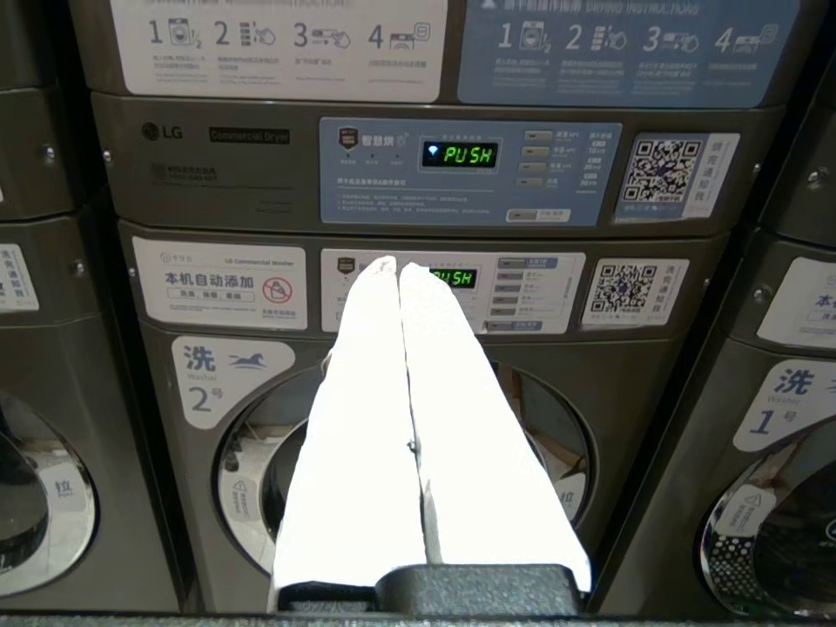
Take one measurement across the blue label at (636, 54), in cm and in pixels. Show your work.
Physical size ≈ 28.1 cm
Edges: (462, 54), (781, 54)
Size in the image = 781 - 462 = 319 px
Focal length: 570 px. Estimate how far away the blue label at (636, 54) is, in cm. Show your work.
Distance from the camera = focal length × physical size / size in the image = 570 × 28.1 / 319 = 50.2 cm
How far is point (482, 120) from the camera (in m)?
0.516
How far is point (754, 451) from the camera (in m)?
0.724
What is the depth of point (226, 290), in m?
0.626
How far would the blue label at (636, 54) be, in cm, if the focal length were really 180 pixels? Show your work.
Distance from the camera = focal length × physical size / size in the image = 180 × 28.1 / 319 = 15.9 cm
